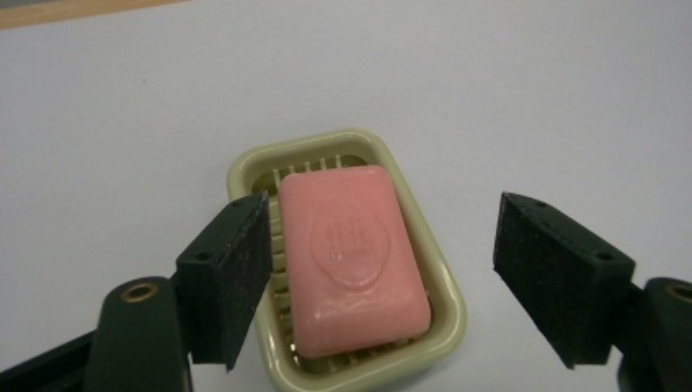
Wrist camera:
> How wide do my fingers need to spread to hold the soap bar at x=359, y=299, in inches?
1.9 in
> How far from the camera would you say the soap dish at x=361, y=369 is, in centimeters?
13.4 cm
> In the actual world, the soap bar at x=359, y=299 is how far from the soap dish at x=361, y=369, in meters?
0.029 m
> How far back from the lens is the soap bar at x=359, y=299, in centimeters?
12.8 cm
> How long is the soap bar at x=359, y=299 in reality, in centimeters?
7.1 cm
